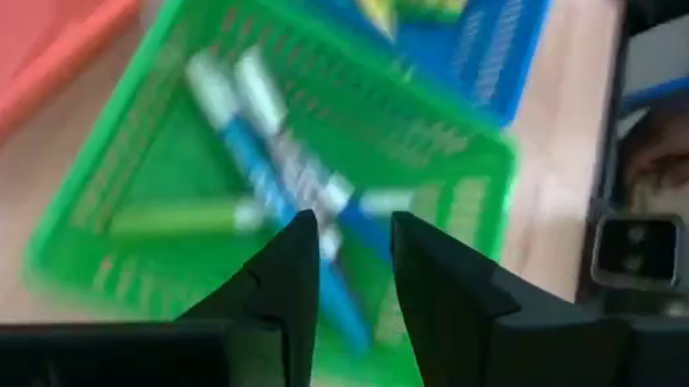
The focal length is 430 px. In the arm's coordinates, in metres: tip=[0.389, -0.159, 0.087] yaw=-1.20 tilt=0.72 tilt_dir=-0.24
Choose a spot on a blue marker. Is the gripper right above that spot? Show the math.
Blue marker: pixel (269, 192)
Where the gripper would land: (242, 237)
Offset right in the picture ≈ 0.003 m
Offset up in the picture ≈ 0.016 m
Picture right, in the arm's axes = (cos(yaw), sin(yaw)) = (cos(-1.20), sin(-1.20)) = (0.362, -0.932)
Picture up, in the arm's axes = (-sin(yaw), cos(yaw)) = (0.932, 0.362)
Move = offset right × picture right + offset up × picture up = 0.003 × (0.362, -0.932) + 0.016 × (0.932, 0.362) = (0.016, 0.003) m
Goal = tip + move = (0.389, -0.159) + (0.016, 0.003) = (0.405, -0.156) m
Length of the move = √(0.016² + 0.003²) = 0.016 m
Lined up (within 0.02 m)? 0.016 < 0.02, so yes
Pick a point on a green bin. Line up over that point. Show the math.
Green bin: pixel (441, 134)
Where the gripper would land: (242, 237)
Offset right in the picture ≈ 0.072 m
Offset up in the picture ≈ 0.043 m
Picture right, in the arm's axes = (cos(yaw), sin(yaw)) = (cos(-1.20), sin(-1.20)) = (0.362, -0.932)
Picture up, in the arm's axes = (-sin(yaw), cos(yaw)) = (0.932, 0.362)
Move = offset right × picture right + offset up × picture up = 0.072 × (0.362, -0.932) + 0.043 × (0.932, 0.362) = (0.066, -0.052) m
Goal = tip + move = (0.389, -0.159) + (0.066, -0.052) = (0.455, -0.211) m
Length of the move = √(0.066² + (-0.052)²) = 0.084 m
Lined up before the move (within 0.02 m)? 0.084 ≥ 0.02, so no
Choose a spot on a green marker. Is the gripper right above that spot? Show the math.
Green marker: pixel (175, 220)
Where the gripper would land: (242, 237)
Offset right in the picture ≈ -0.030 m
Offset up in the picture ≈ 0.005 m
Picture right, in the arm's axes = (cos(yaw), sin(yaw)) = (cos(-1.20), sin(-1.20)) = (0.362, -0.932)
Picture up, in the arm's axes = (-sin(yaw), cos(yaw)) = (0.932, 0.362)
Move = offset right × picture right + offset up × picture up = -0.030 × (0.362, -0.932) + 0.005 × (0.932, 0.362) = (-0.006, 0.030) m
Goal = tip + move = (0.389, -0.159) + (-0.006, 0.030) = (0.383, -0.129) m
Length of the move = √((-0.006)² + 0.030²) = 0.031 m
Lined up (within 0.02 m)? 0.031 ≥ 0.02, so no
